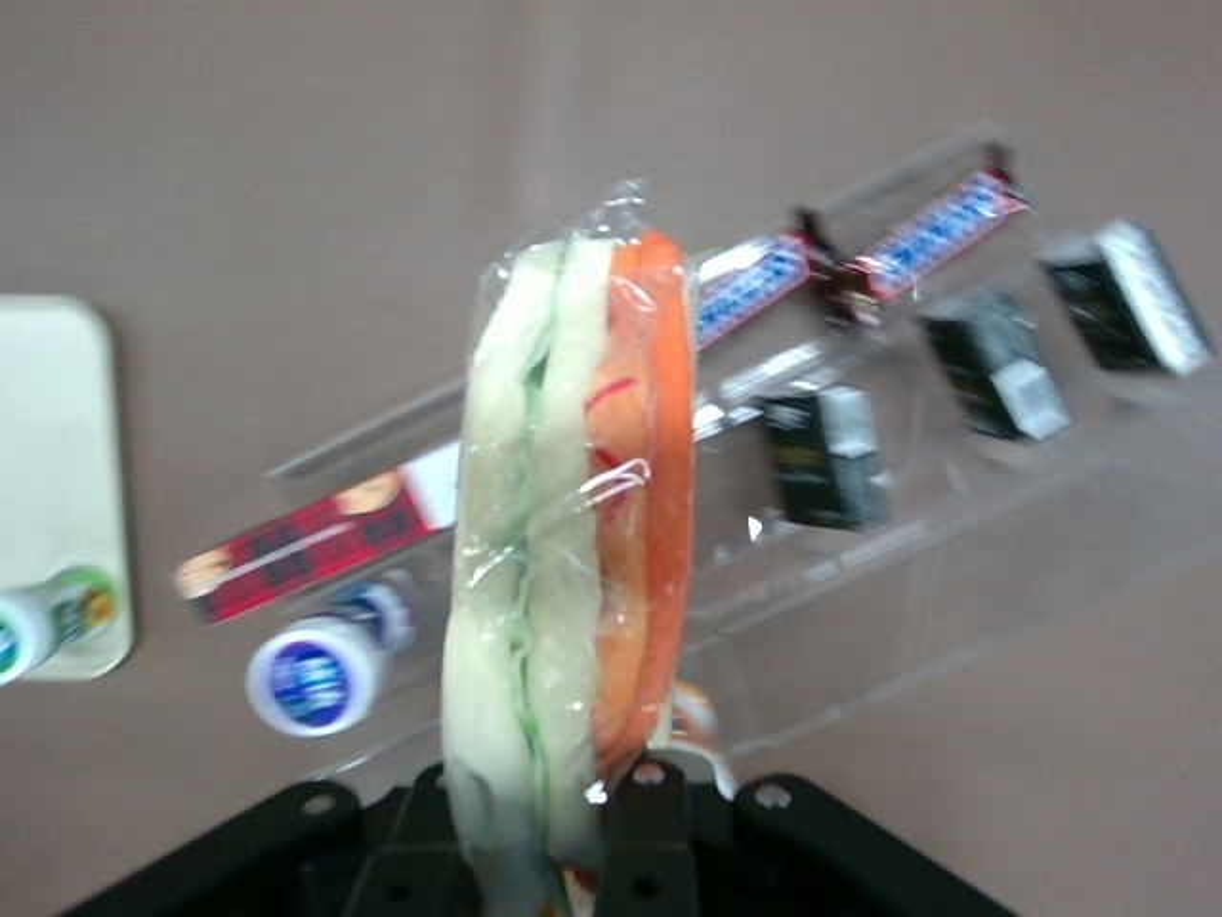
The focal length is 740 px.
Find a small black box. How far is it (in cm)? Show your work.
Pixel: (982, 342)
Edge pixels: (961, 300), (1030, 438)
Apparent size = √((1030 - 961)² + (438 - 300)²) = 154 px
Physical size ≈ 7.6 cm
Depth = focal length · physical size / apparent size = 740 · 7.6 / 154 = 36.5 cm
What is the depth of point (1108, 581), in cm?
51.1
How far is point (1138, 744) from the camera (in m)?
0.53
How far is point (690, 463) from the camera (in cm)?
12.3
